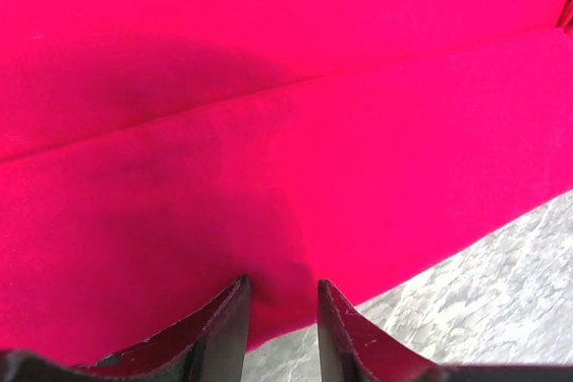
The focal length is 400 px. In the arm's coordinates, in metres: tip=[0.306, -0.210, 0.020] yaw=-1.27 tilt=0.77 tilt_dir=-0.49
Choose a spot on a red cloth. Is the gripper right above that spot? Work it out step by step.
Red cloth: at (174, 145)
Spot straight below the gripper: (277, 284)
Offset right in the picture ~ -0.034 m
Offset up in the picture ~ 0.053 m
Picture right, in the arm's axes = (cos(yaw), sin(yaw)) = (cos(-1.27), sin(-1.27)) = (0.296, -0.955)
Picture up, in the arm's axes = (-sin(yaw), cos(yaw)) = (0.955, 0.296)
Move = offset right * picture right + offset up * picture up = -0.034 * (0.296, -0.955) + 0.053 * (0.955, 0.296) = (0.041, 0.048) m
Goal = tip + move = (0.306, -0.210) + (0.041, 0.048) = (0.347, -0.162) m
Length of the move = sqrt(0.041**2 + 0.048**2) = 0.063 m
Lined up (within 0.02 m)? 0.063 >= 0.02, so no
